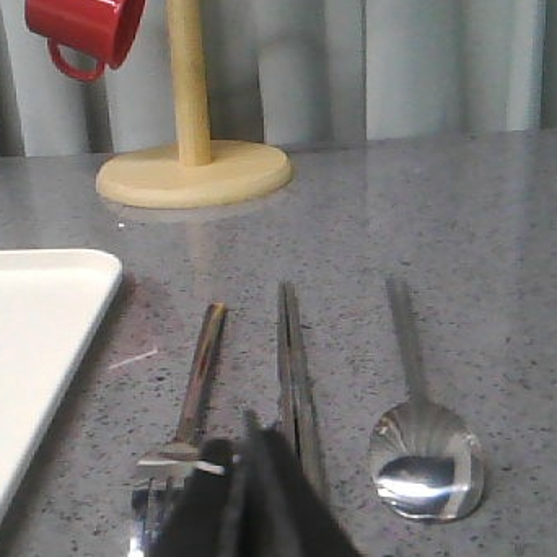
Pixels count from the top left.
**Question:** Right or left: which way to slide the gripper toward the fork seen at (163, 468)?
**Answer:** Left.

**Question:** Can you confirm the spoon seen at (424, 455) lies to the right of the end effector?
**Answer:** Yes.

**Question:** How far ahead of the fingertips, along the gripper's axis, is the spoon seen at (424, 455)?
**Answer:** Around 135mm.

**Question:** If the end effector travels 200mm straight along where it's pointed, does it stop short of the fork seen at (163, 468)?
**Answer:** No.

